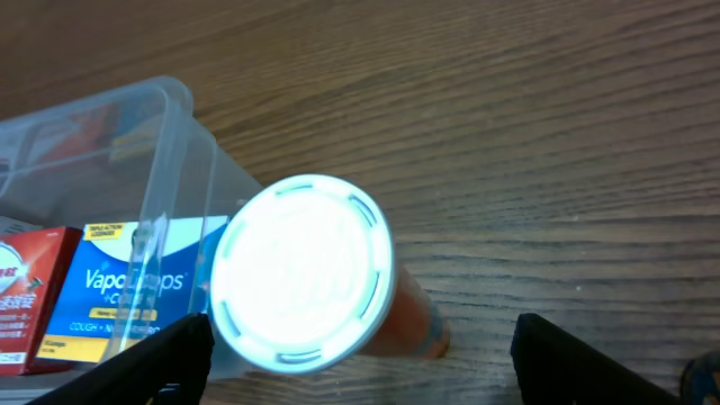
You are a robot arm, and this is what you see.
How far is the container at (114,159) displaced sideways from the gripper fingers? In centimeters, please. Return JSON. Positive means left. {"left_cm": 14.6}
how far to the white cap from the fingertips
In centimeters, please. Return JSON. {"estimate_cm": 4.1}
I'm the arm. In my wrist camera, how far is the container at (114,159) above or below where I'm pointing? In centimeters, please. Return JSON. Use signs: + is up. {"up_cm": 0.4}
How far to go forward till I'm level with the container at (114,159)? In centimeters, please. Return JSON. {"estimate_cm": 13.5}
